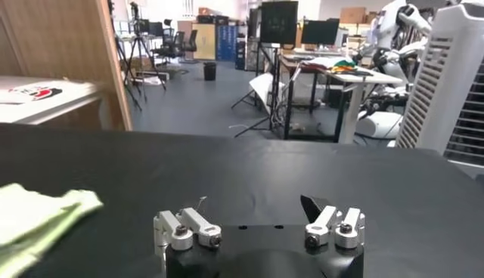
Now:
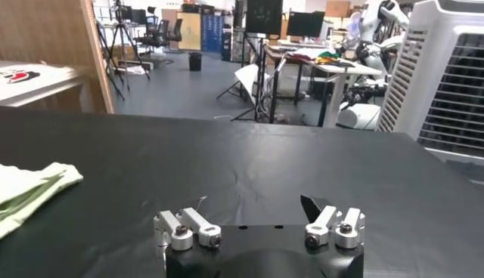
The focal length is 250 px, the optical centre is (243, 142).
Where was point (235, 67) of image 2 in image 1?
[250, 76]
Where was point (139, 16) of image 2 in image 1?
[156, 29]
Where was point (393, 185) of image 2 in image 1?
[424, 211]
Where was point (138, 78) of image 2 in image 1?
[154, 89]
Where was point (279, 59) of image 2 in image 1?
[294, 68]
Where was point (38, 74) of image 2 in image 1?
[61, 90]
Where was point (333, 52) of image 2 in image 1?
[350, 60]
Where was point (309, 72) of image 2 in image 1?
[325, 80]
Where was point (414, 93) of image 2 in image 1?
[440, 103]
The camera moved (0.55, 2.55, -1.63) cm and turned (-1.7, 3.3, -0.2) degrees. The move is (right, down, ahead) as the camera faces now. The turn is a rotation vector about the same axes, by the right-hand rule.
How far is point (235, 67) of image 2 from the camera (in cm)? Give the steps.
Same point in image 1: (250, 76)
Lens distortion: small
Without the rotation = (250, 76) rotated by (1.7, -3.3, 0.2) degrees = (236, 68)
Shift in x = 236 − 235 = 1 px, too small to triangulate
Depth by eye ≈ 555.6 cm
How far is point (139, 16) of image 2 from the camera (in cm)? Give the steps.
Same point in image 1: (156, 29)
Lens distortion: small
Without the rotation = (156, 29) rotated by (1.7, -3.3, 0.2) degrees = (139, 17)
Shift in y = 17 − 16 = 1 px, too small to triangulate
Depth by eye ≈ 574.6 cm
